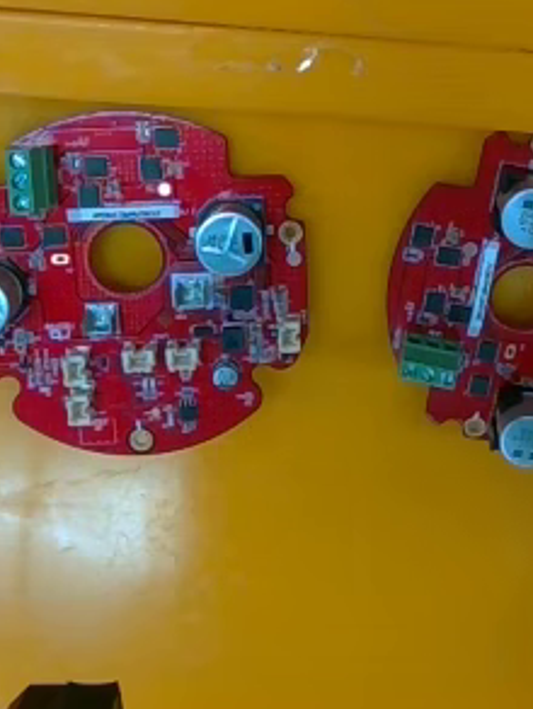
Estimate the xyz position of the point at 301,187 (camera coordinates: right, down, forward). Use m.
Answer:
(0.009, -0.044, 0.245)

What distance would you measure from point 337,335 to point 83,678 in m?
0.150

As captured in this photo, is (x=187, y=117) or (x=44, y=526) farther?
(x=44, y=526)

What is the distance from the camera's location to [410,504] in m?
0.293

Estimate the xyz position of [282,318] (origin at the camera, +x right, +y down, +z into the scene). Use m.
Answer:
(0.004, -0.010, 0.249)

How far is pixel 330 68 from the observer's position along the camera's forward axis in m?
0.168

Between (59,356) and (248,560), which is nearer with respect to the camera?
(59,356)

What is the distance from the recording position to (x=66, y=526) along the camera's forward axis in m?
0.296

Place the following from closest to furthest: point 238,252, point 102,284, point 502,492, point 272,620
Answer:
point 238,252, point 102,284, point 502,492, point 272,620

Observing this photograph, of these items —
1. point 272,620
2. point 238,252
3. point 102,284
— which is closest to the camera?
point 238,252

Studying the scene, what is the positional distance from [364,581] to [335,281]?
0.105 m

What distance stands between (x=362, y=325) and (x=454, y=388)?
0.103 feet

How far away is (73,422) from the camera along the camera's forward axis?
26.0cm

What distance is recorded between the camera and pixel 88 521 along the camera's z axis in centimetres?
29.5

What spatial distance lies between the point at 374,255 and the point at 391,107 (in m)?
0.084

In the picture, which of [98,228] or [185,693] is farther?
[185,693]

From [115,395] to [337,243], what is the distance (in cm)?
7.1

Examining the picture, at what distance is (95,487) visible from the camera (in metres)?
0.289

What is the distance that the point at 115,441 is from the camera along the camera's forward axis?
263 mm

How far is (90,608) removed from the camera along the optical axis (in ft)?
1.022

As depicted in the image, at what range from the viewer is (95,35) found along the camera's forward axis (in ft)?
0.544

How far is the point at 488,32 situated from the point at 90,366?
0.138 m

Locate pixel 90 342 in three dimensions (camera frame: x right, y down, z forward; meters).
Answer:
(-0.045, -0.004, 0.253)
